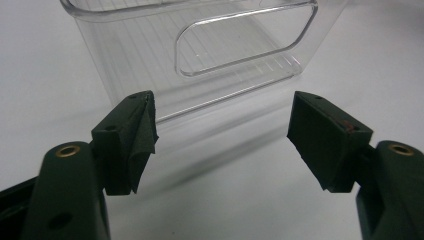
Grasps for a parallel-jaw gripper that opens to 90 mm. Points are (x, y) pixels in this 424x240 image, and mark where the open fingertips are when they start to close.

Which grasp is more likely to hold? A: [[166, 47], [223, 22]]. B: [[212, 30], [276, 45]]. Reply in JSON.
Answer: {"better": "A", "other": "finger_hits_object"}

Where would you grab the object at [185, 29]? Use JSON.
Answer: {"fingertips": [[162, 23], [228, 40]]}

